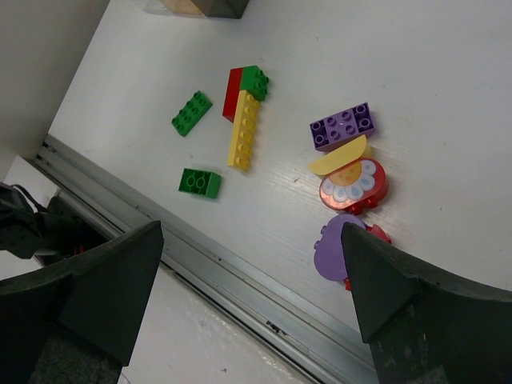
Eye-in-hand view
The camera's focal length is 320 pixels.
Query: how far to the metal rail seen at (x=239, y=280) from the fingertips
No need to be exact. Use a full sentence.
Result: Measured from the fingertips, the metal rail seen at (x=239, y=280) is 238 mm away.
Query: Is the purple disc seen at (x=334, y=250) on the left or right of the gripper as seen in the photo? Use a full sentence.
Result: For alignment with the purple disc seen at (x=334, y=250), the direction of travel is right.
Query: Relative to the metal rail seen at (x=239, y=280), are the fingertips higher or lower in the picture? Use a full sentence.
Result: The fingertips are higher in the picture.
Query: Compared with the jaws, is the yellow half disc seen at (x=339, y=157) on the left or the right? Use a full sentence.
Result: To bring the tool in line with the yellow half disc seen at (x=339, y=157), nudge it right.
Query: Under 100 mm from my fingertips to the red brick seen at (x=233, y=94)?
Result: no
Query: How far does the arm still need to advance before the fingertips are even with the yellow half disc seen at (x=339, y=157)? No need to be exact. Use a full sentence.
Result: Along the gripper's pointing direction, the yellow half disc seen at (x=339, y=157) lies ahead of the fingertips by 140 mm.
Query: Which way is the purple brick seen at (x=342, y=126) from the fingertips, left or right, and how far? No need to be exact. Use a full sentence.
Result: Seen from the wrist camera, the purple brick seen at (x=342, y=126) is offset from the fingertips by 87 mm right.
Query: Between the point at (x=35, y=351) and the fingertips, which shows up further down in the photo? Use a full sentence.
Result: The point at (x=35, y=351) is further down in the photo.
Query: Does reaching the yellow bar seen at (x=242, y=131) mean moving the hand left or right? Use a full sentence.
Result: To center on the yellow bar seen at (x=242, y=131), the arm must translate left.
